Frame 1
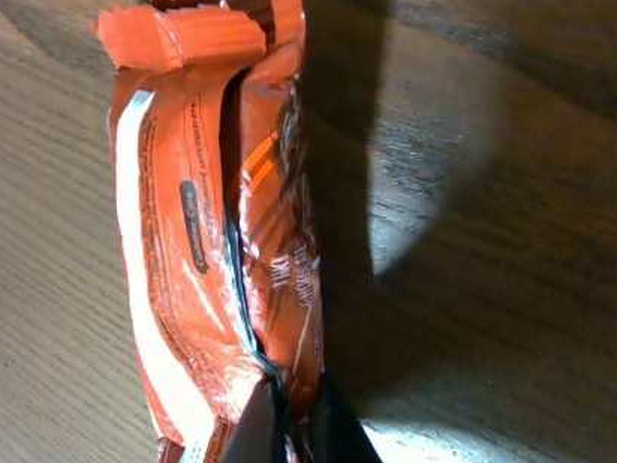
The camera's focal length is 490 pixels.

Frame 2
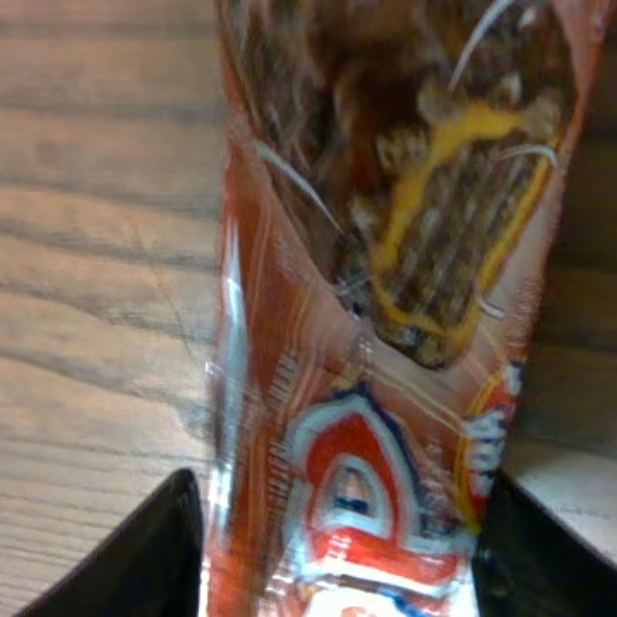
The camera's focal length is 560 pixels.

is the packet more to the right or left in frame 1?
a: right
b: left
b: left
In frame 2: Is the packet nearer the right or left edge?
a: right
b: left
a: right
